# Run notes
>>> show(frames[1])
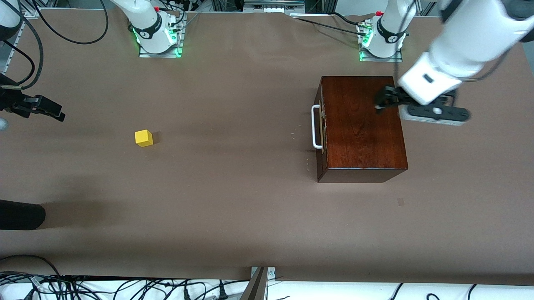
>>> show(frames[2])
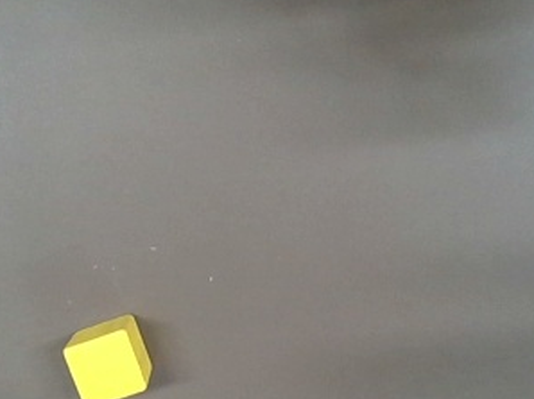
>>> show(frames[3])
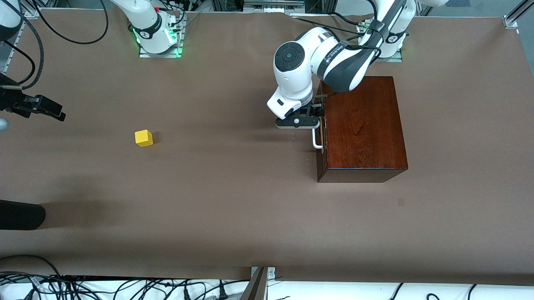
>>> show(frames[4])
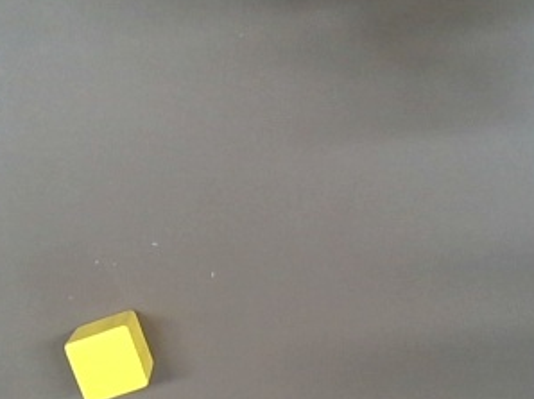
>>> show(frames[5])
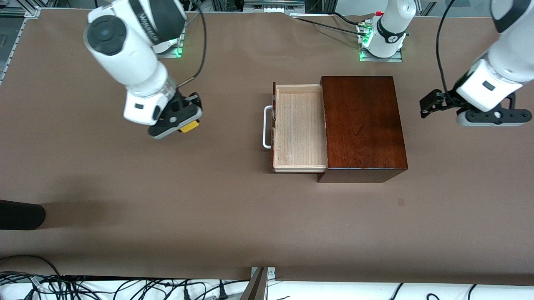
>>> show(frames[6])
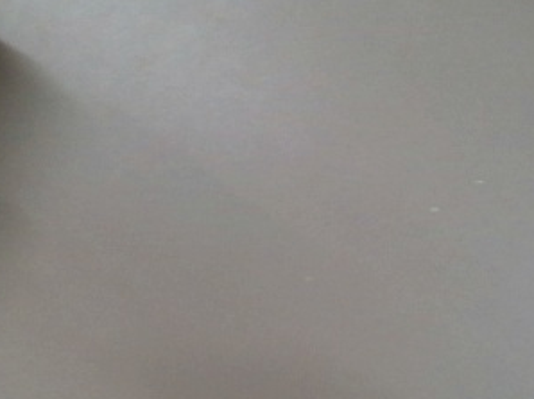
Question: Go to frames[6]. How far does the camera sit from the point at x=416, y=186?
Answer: It's 48.5 centimeters away.

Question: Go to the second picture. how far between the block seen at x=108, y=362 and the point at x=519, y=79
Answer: I'd say 37.4 centimeters.

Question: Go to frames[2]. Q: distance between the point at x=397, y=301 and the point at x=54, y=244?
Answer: Around 27.4 centimeters, point to point.

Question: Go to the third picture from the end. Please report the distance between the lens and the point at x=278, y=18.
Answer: Somewhere near 53.0 centimeters.

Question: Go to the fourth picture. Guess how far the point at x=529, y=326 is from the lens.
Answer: Approximately 56.5 centimeters.

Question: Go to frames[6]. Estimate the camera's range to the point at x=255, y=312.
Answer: It's about 48.3 centimeters away.

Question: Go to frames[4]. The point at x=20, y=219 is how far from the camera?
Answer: Roughly 52.7 centimeters.

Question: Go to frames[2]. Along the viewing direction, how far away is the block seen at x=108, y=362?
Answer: That's 48.3 centimeters.

